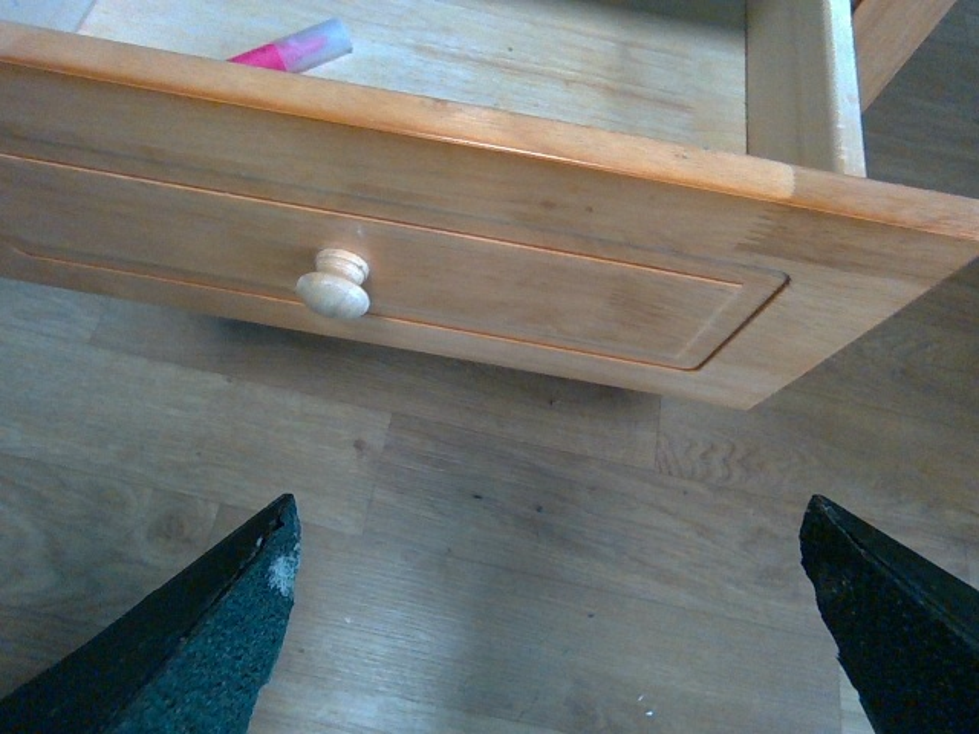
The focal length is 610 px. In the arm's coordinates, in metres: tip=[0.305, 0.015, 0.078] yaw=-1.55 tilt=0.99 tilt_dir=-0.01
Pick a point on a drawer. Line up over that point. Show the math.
Drawer: at (603, 191)
Going straight down, the gripper lands at: (464, 640)
Error right in the picture: about 0.022 m
Error up in the picture: about 0.093 m
Picture right, in the arm's axes = (cos(yaw), sin(yaw)) = (cos(-1.55), sin(-1.55)) = (0.021, -1.000)
Picture up, in the arm's axes = (-sin(yaw), cos(yaw)) = (1.000, 0.021)
Move = error right * picture right + error up * picture up = 0.022 * (0.021, -1.000) + 0.093 * (1.000, 0.021) = (0.093, -0.020) m
New position = tip + move = (0.305, 0.015) + (0.093, -0.020) = (0.398, -0.005) m
Length of the move = sqrt(0.093^2 + (-0.020)^2) = 0.095 m
Already lined up (within 0.02 m)? 0.095 >= 0.02, so no
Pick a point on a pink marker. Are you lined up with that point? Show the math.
Pink marker: at (325, 42)
Going straight down, the gripper lands at: (464, 640)
Error right in the picture: about -0.087 m
Error up in the picture: about 0.251 m
Picture right, in the arm's axes = (cos(yaw), sin(yaw)) = (cos(-1.55), sin(-1.55)) = (0.021, -1.000)
Picture up, in the arm's axes = (-sin(yaw), cos(yaw)) = (1.000, 0.021)
Move = error right * picture right + error up * picture up = -0.087 * (0.021, -1.000) + 0.251 * (1.000, 0.021) = (0.249, 0.092) m
New position = tip + move = (0.305, 0.015) + (0.249, 0.092) = (0.554, 0.107) m
Length of the move = sqrt(0.249^2 + 0.092^2) = 0.265 m
Lined up (within 0.02 m)? 0.265 >= 0.02, so no
